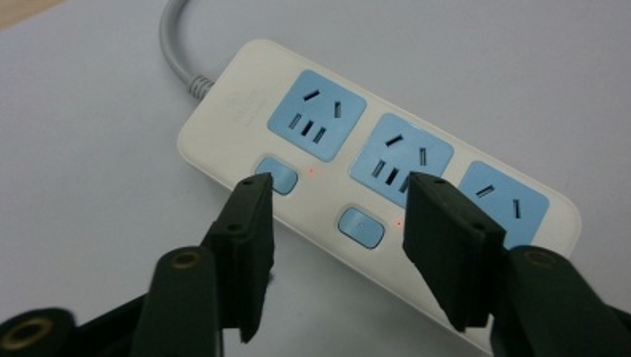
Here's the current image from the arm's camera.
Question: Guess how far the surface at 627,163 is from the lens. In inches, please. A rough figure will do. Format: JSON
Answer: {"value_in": 7}

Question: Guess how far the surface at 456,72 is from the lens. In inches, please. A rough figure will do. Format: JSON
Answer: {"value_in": 7}

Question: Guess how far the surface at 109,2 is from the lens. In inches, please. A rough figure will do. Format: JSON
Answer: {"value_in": 8}

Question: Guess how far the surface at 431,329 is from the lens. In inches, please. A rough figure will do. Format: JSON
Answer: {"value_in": 6}

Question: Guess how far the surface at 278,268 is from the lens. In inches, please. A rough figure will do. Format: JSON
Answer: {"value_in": 7}

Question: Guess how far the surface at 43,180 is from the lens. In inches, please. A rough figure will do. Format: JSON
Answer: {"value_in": 7}

